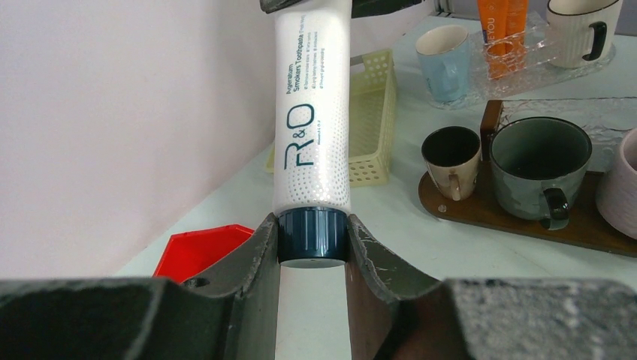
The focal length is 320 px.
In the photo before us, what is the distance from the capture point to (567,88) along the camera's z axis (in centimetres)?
50.5

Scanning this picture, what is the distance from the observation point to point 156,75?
0.580m

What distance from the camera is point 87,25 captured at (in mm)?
500

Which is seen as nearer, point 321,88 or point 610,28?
point 321,88

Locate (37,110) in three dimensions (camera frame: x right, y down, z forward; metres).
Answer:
(-0.454, -0.112, 0.512)

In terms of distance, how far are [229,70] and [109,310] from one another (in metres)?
0.675

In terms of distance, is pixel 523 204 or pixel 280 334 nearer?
pixel 523 204

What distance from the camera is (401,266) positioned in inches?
3.33

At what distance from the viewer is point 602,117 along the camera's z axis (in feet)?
1.311

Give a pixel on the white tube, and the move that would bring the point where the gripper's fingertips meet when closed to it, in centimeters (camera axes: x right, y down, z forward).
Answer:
[312, 112], offset (-0.2, -4.7, -1.8)

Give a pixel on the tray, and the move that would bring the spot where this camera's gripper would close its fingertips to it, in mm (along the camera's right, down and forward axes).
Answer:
(481, 217), offset (205, 28, 260)

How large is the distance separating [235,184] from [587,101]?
2.032 ft

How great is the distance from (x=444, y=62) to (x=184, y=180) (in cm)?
55.5

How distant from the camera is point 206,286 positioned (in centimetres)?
7.0

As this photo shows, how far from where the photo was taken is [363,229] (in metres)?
0.118

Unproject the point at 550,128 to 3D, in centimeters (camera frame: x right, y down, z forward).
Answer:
(25.5, -5.8, 35.6)

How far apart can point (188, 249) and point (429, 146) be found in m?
0.428

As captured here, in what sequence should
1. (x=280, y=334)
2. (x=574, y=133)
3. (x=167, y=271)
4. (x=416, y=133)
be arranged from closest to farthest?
(x=574, y=133) → (x=280, y=334) → (x=167, y=271) → (x=416, y=133)

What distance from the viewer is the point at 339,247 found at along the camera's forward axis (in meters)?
0.120
